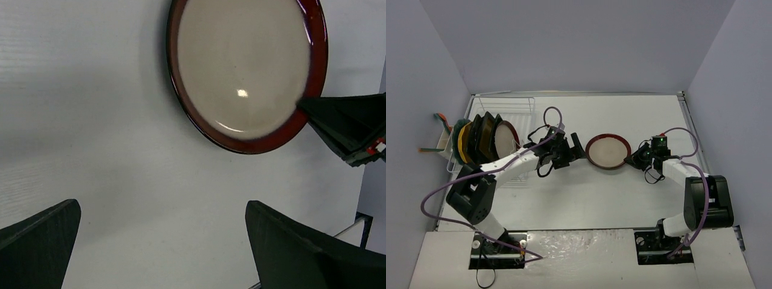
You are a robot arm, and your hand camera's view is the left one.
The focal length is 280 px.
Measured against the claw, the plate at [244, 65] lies right.
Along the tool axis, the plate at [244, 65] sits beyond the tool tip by 19.2 centimeters.
